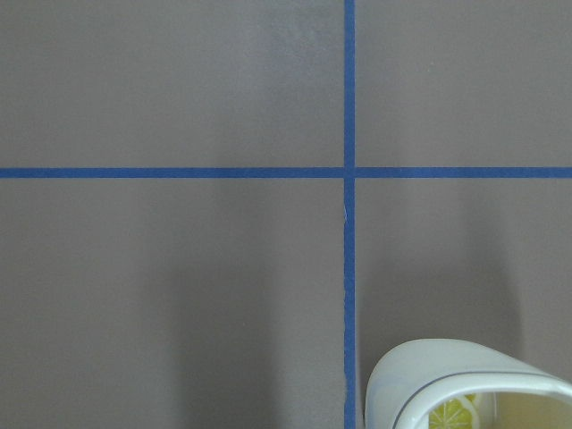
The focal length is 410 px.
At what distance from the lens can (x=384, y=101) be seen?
15.24 inches

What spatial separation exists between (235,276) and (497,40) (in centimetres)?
32.9

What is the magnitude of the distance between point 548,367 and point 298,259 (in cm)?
23.8

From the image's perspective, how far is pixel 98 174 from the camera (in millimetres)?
394

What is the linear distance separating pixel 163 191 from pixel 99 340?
149 mm

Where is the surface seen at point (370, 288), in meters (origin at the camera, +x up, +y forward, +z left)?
(-0.068, 0.373, -0.075)

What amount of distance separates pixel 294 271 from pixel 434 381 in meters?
0.16

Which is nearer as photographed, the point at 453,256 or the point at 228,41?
the point at 453,256

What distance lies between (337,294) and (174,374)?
0.539 feet

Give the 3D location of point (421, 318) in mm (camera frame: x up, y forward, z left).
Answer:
(-94, 369, -120)

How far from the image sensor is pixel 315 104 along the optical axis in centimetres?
39.0

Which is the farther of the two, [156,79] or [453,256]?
[156,79]

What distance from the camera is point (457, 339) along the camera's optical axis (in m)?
0.37

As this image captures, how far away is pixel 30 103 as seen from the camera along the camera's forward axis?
403mm

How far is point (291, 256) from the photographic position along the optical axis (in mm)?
379

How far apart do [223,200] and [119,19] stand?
209mm

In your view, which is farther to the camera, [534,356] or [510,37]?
[510,37]

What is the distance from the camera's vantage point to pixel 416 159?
38.1cm

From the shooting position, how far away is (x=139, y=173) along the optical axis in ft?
1.29

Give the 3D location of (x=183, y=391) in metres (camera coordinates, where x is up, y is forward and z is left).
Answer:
(-0.162, 0.374, 0.094)

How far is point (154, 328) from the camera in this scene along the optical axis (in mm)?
379
